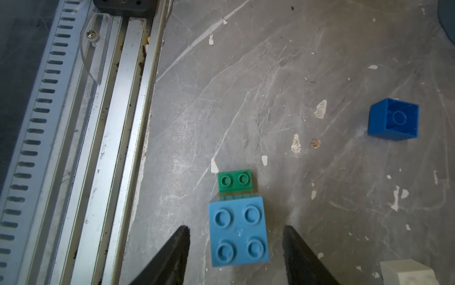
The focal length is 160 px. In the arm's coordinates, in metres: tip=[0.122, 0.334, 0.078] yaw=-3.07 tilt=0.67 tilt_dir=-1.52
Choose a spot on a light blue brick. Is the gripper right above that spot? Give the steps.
Light blue brick: pixel (238, 233)
Where the gripper would land: (233, 234)
Error right in the image ≈ 0.002 m
Error up in the image ≈ 0.003 m
Image right, in the arm's axes = (cos(yaw), sin(yaw)) = (cos(-3.07), sin(-3.07)) = (-0.997, -0.072)
Image up, in the arm's axes = (-sin(yaw), cos(yaw)) = (0.072, -0.997)
Move = error right * image right + error up * image up = 0.002 * (-0.997, -0.072) + 0.003 * (0.072, -0.997) = (-0.002, -0.003) m
Target = tip + move = (0.122, 0.334) + (-0.002, -0.003) = (0.120, 0.331) m
Distance to move = sqrt((-0.002)^2 + (-0.003)^2) = 0.004 m
Lined up (within 0.02 m)? 0.004 < 0.02, so yes
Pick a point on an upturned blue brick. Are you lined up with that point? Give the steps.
Upturned blue brick: pixel (393, 119)
Where the gripper would land: (233, 234)
Error right in the image ≈ 0.159 m
Error up in the image ≈ 0.085 m
Image right, in the arm's axes = (cos(yaw), sin(yaw)) = (cos(-3.07), sin(-3.07)) = (-0.997, -0.072)
Image up, in the arm's axes = (-sin(yaw), cos(yaw)) = (0.072, -0.997)
Move = error right * image right + error up * image up = 0.159 * (-0.997, -0.072) + 0.085 * (0.072, -0.997) = (-0.152, -0.096) m
Target = tip + move = (0.122, 0.334) + (-0.152, -0.096) = (-0.030, 0.238) m
Distance to move = sqrt((-0.152)^2 + (-0.096)^2) = 0.180 m
Lined up (within 0.02 m)? 0.180 >= 0.02, so no
